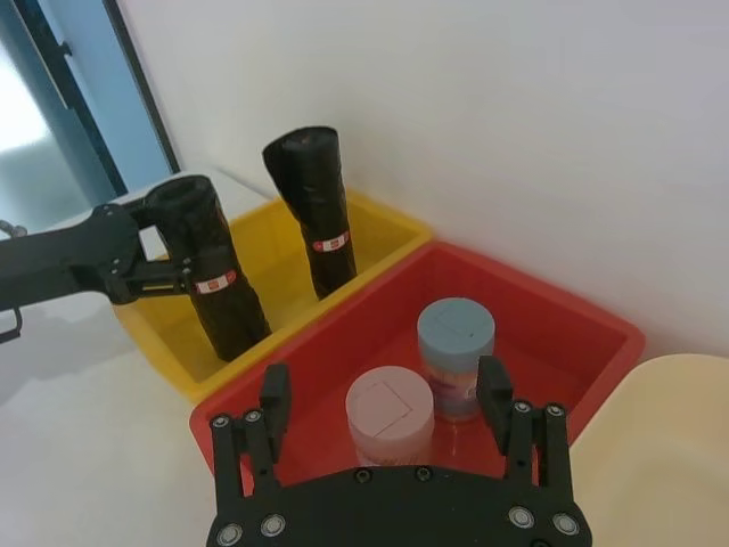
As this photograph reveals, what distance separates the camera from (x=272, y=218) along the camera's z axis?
479 millimetres

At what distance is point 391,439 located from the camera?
23.3cm

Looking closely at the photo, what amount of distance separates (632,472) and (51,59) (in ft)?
5.210

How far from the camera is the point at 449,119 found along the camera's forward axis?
34.1 cm

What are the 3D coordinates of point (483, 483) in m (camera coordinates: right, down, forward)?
(0.028, 0.051, 0.108)

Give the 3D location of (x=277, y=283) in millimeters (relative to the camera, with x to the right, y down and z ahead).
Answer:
(-95, 10, 475)

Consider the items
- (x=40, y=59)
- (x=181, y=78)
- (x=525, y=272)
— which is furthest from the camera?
(x=40, y=59)

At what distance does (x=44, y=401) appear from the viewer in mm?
384

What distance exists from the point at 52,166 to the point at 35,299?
1681 millimetres

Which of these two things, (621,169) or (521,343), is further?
(521,343)

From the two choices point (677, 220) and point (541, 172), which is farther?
point (541, 172)

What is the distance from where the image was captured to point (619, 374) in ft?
0.865

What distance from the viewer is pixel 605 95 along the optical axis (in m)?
0.250

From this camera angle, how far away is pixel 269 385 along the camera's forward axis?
0.521 feet

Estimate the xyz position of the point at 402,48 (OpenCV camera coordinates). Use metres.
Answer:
(0.027, -0.172, 0.339)

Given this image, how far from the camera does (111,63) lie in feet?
3.246

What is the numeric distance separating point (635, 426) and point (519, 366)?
0.087 meters

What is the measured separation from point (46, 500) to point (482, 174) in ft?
1.305

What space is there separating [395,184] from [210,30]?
31.4cm

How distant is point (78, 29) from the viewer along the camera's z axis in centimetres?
103.3

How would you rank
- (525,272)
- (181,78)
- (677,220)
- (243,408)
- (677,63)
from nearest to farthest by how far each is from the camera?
(677,63) < (677,220) < (243,408) < (525,272) < (181,78)

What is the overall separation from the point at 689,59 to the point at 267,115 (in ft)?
1.400
